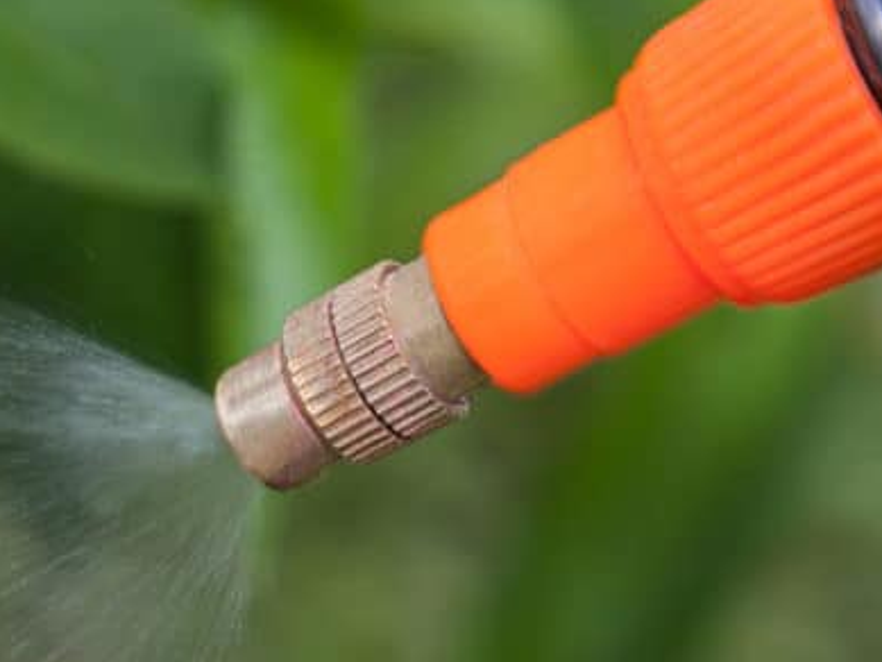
### Along whichever side is longest, how long is the spray nozzle near (348,377)? I need it in centimetres. Reply in plain English.
around 2.4 centimetres

### width of the spray nozzle near (348,377)? I need it in centimetres. Reply in plain English.
1.6 centimetres

### The spray nozzle near (348,377) is how far from the camera? I need it in centimetres. Reply in plain English.
About 30.4 centimetres.

